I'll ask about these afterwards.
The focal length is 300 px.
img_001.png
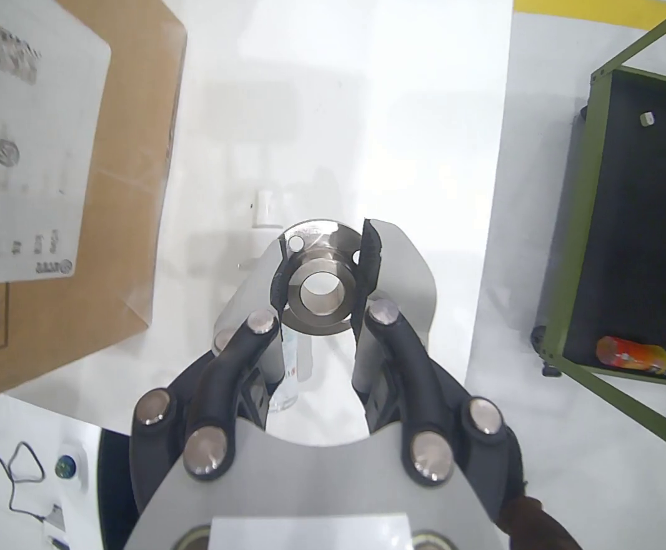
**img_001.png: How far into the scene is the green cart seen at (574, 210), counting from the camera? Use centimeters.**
64.7cm.

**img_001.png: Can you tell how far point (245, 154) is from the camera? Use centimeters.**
21.0cm.

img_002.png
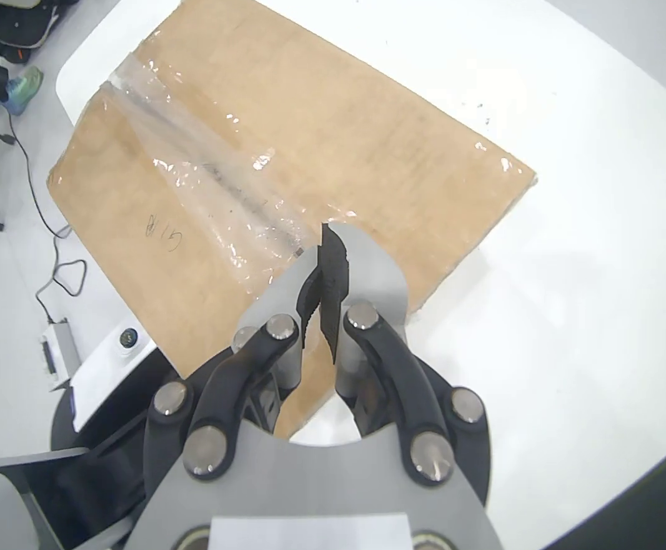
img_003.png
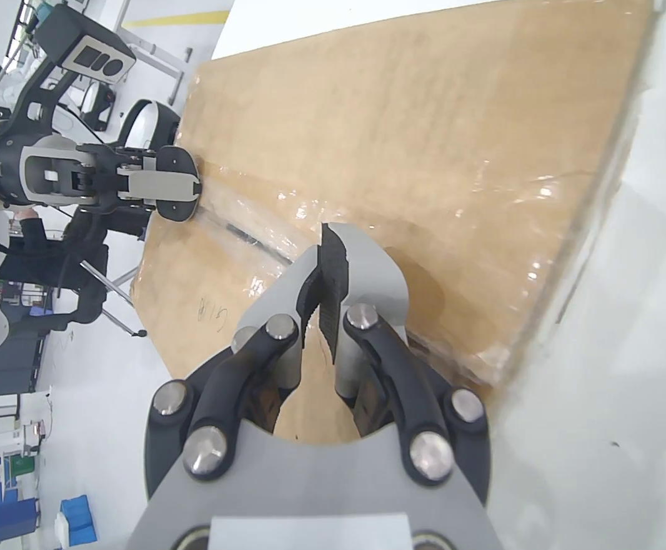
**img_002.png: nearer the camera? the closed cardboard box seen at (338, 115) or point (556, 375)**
The closed cardboard box seen at (338, 115).

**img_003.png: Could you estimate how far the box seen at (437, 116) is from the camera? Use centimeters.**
11.4cm.

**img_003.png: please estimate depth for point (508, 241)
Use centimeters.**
9.9cm.

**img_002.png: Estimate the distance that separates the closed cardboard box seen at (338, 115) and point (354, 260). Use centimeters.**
12.1cm.

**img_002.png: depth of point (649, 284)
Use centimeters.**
27.2cm.

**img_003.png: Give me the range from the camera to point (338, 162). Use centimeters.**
14.4cm.

